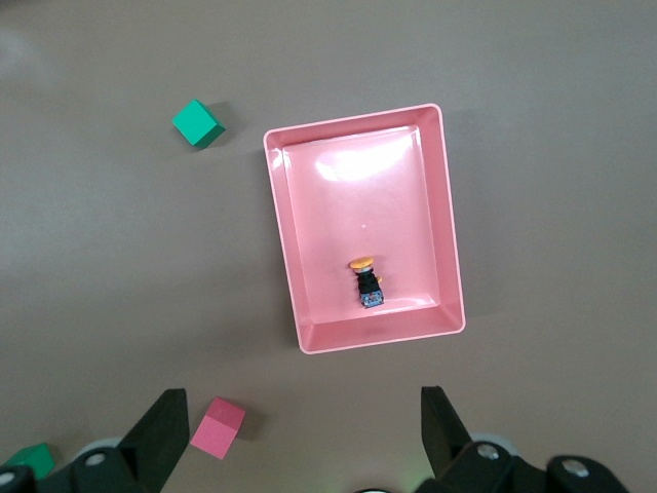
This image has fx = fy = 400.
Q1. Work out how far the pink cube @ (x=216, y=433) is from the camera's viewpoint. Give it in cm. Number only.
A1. 64.2

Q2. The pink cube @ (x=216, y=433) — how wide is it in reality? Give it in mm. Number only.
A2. 58

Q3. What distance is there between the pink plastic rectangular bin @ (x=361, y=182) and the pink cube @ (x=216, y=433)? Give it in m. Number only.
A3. 0.471

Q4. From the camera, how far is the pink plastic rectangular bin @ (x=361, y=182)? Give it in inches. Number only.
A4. 25.1

